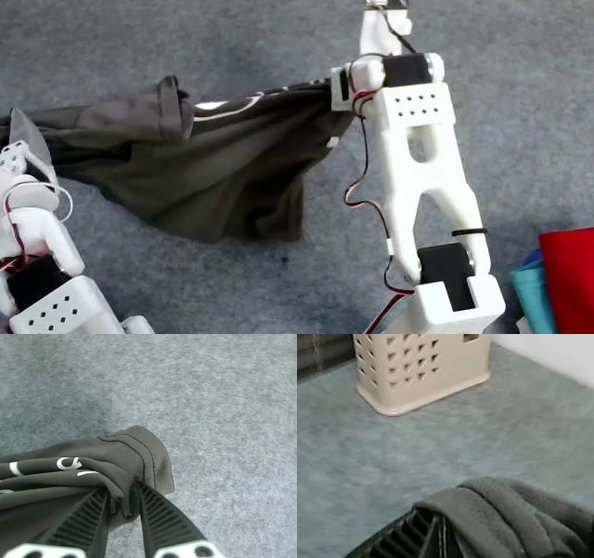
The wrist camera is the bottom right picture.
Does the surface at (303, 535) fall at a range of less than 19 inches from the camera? Yes
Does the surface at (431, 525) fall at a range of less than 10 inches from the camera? Yes
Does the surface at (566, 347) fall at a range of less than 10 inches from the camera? No
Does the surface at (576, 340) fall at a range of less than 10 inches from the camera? No
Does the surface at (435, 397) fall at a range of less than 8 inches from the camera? No
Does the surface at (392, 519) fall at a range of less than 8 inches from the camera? No
